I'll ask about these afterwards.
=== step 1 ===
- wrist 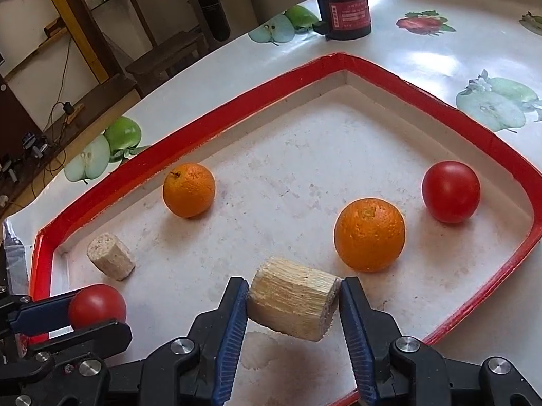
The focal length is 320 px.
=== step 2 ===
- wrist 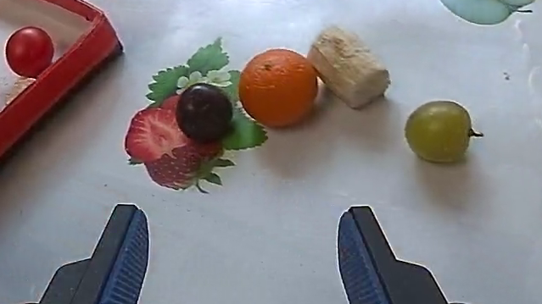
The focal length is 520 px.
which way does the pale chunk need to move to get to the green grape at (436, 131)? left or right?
right
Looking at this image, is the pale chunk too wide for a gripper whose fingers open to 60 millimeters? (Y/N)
N.
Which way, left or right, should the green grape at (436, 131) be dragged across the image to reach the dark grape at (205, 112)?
left
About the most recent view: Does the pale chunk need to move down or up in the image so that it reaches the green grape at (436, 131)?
down
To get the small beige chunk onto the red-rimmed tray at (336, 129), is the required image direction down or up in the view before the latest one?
up
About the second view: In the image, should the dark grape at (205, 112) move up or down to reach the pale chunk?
up
